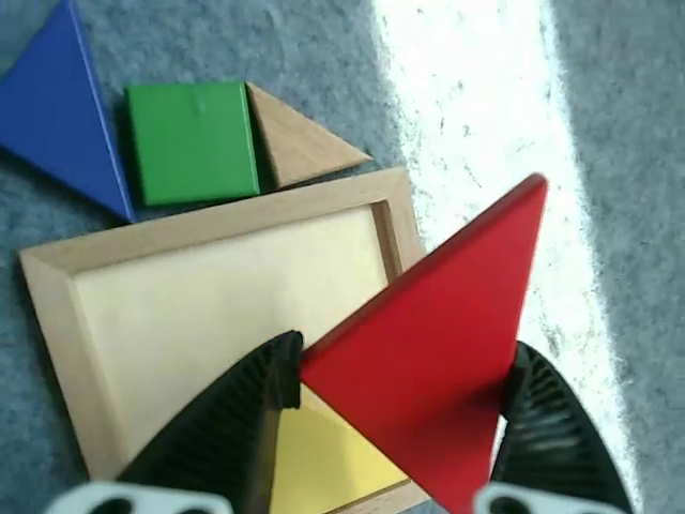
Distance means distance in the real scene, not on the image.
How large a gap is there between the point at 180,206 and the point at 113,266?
2.6 cm

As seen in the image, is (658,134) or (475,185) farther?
(658,134)

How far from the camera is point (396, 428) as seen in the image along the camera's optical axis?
0.389 ft

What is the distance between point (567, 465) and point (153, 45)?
0.493 ft

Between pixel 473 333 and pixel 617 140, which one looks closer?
pixel 473 333

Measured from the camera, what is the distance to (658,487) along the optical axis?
0.22 m

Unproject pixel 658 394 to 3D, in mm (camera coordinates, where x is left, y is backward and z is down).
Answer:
(-135, -215, 61)

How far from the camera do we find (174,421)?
9.0 cm

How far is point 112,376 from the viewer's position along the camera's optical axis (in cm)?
14.3

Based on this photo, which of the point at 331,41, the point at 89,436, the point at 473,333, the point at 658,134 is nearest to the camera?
the point at 473,333

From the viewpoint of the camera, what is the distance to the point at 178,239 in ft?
0.46

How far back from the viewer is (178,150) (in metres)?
0.14

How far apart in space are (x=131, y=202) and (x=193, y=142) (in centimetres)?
2.6

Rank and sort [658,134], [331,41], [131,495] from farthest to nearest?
[658,134], [331,41], [131,495]

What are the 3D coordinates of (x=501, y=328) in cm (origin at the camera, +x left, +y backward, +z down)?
(-3.2, -10.7, 1.6)

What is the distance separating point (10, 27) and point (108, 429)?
0.381 ft

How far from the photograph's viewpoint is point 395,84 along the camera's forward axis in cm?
16.8

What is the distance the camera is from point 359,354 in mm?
109

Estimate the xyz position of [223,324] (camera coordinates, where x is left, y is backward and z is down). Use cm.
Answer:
(4.2, -15.2, 2.1)

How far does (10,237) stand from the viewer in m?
0.14

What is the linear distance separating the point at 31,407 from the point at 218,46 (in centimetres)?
12.0

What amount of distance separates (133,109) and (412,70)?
0.09 metres

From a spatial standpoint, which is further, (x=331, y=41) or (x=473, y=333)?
(x=331, y=41)
